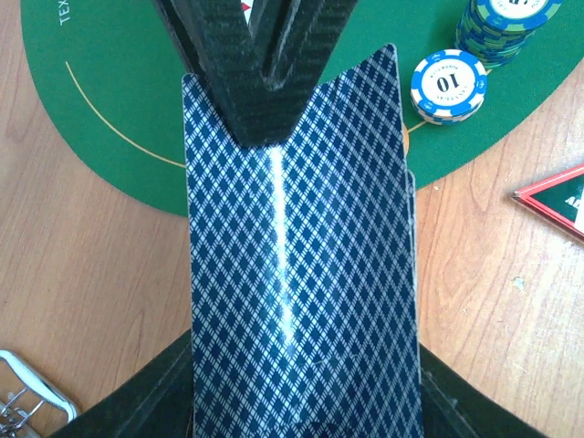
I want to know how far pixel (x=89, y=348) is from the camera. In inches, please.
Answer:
10.5 in
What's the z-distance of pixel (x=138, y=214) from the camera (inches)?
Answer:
10.6 in
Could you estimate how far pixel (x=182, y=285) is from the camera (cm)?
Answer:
25.3 cm
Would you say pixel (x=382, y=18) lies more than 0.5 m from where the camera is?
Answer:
no
